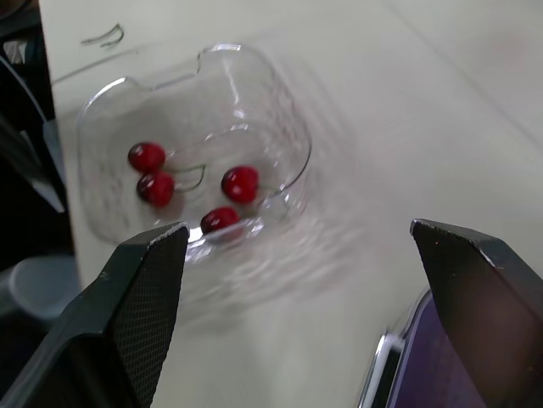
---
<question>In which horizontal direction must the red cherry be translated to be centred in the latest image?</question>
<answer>right</answer>
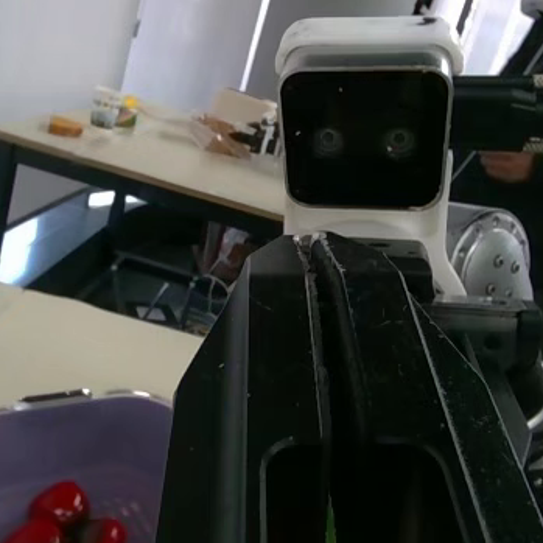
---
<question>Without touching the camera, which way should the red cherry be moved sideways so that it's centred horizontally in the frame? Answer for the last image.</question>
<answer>right</answer>
